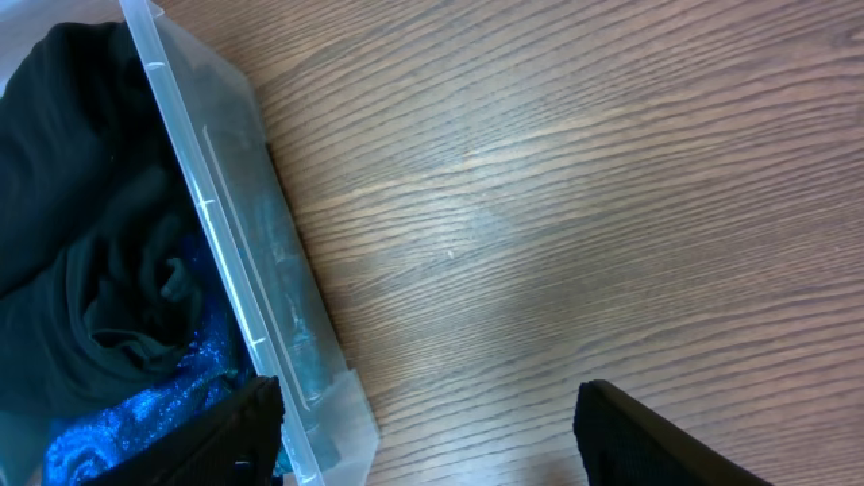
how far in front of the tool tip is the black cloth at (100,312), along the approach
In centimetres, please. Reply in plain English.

Along the tool axis, the black cloth at (100,312) sits beyond the tool tip by 11.8 centimetres.

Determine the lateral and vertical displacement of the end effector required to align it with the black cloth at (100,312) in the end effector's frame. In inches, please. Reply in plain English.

The in-plane displacement from the gripper axis to the black cloth at (100,312) amounts to 6.8 inches left and 2.2 inches down.

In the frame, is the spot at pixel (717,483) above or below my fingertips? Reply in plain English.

The spot at pixel (717,483) appears below the fingertips in the frame.

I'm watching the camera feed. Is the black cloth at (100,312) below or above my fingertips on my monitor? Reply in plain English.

The black cloth at (100,312) appears above the fingertips in the photo.

